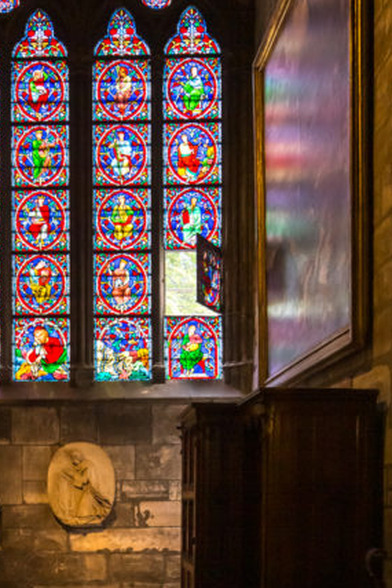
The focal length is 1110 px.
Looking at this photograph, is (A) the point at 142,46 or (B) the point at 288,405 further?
(A) the point at 142,46

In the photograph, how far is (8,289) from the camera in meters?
11.8

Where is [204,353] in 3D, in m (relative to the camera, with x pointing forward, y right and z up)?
(11.90, 0.08, -0.62)

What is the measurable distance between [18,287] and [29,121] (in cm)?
181

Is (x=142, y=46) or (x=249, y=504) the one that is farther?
(x=142, y=46)

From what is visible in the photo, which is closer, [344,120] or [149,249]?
[344,120]

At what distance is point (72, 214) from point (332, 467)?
21.6 ft

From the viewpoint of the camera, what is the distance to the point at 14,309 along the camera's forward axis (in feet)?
38.7

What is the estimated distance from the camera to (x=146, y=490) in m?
11.4

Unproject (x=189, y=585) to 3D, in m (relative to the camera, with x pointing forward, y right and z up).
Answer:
(7.84, -0.06, -1.99)

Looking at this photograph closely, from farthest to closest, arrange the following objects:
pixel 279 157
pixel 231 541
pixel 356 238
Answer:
pixel 279 157, pixel 231 541, pixel 356 238

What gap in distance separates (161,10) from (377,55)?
680cm

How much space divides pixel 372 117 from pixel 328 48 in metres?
1.15

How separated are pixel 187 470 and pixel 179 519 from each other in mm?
3280

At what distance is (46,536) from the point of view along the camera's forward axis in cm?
1127

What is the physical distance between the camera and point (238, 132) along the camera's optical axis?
38.9 ft

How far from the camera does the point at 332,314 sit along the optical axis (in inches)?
260

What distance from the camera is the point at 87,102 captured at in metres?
11.9

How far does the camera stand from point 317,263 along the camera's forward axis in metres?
7.07

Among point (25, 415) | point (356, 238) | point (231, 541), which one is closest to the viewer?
point (356, 238)

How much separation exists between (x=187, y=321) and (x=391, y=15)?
6.73m

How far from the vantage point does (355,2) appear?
594 cm

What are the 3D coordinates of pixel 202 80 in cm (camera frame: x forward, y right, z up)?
(1214, 8, 234)
